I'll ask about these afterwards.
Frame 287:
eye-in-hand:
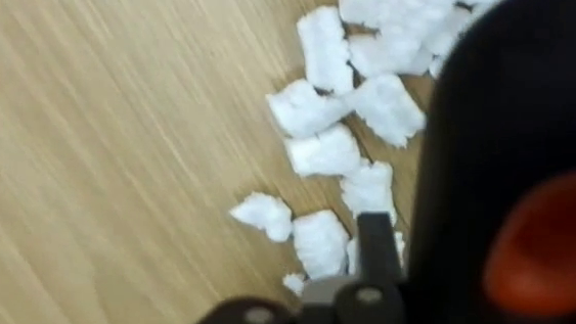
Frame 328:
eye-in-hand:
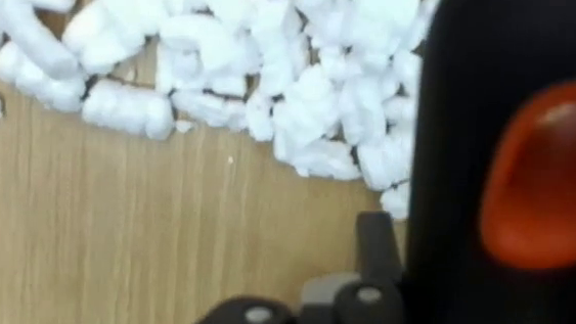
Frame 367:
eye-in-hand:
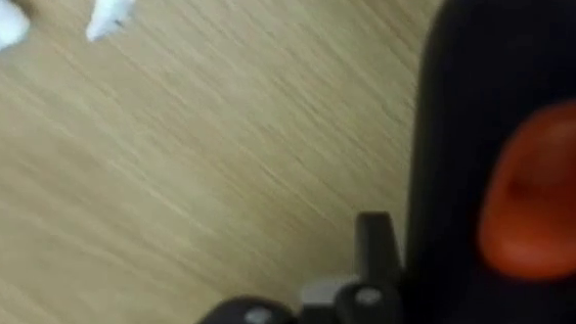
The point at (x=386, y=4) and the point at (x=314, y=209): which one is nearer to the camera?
Should be the point at (x=386, y=4).
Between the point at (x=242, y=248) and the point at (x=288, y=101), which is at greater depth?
The point at (x=242, y=248) is deeper.
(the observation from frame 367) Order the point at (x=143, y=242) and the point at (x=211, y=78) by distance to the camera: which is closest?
That would be the point at (x=211, y=78).
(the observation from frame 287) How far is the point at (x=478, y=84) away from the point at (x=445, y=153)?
The distance is about 0.013 meters.
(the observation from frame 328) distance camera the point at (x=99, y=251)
Roughly 0.284 meters from the viewpoint.
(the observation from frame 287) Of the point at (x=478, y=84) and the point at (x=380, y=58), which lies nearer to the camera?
The point at (x=478, y=84), by the look of it.
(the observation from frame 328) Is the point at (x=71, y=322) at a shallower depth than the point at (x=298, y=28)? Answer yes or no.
no
